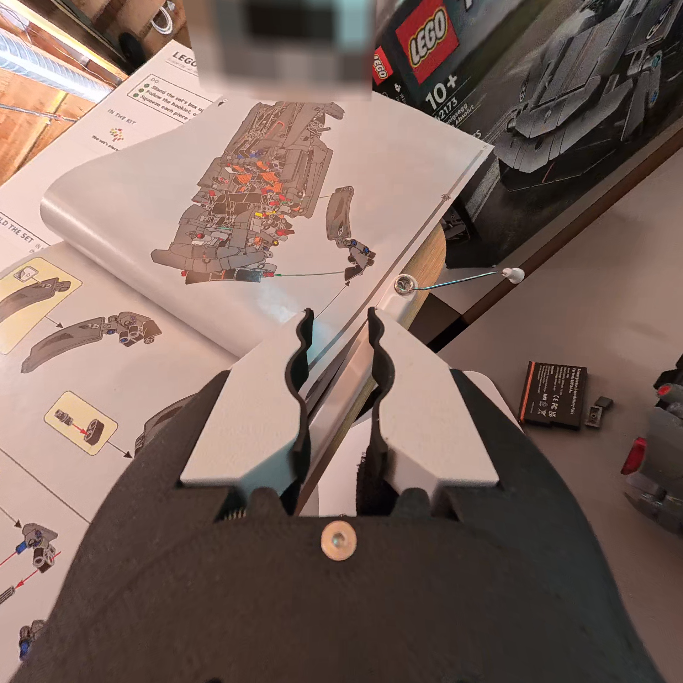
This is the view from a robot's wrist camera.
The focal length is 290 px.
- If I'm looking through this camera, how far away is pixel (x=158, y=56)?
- 0.247 metres
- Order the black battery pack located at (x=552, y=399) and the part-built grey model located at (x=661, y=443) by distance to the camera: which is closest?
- The part-built grey model
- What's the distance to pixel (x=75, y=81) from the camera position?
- 2.953 metres
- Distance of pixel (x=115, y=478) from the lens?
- 0.125 metres
